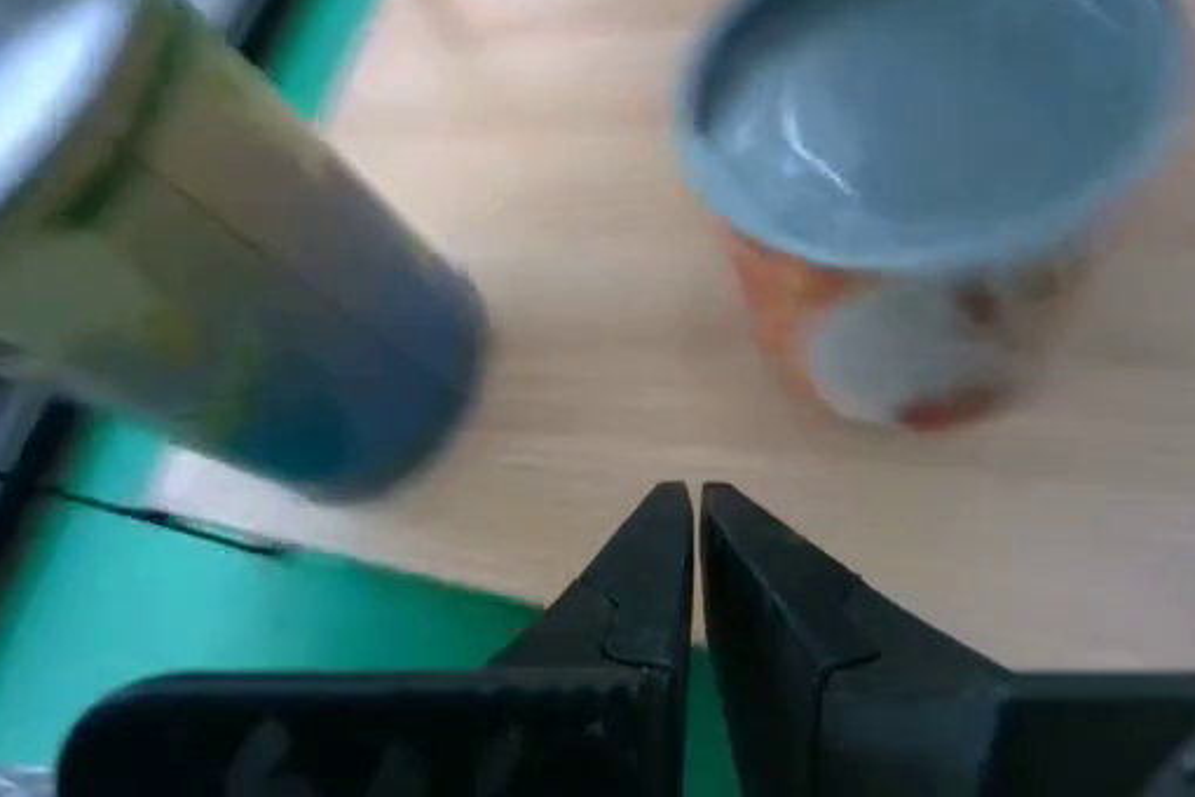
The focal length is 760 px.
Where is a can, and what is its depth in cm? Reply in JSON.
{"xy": [137, 247], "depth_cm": 10.5}
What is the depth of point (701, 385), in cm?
15.5
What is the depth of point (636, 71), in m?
0.199
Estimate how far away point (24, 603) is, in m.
0.255
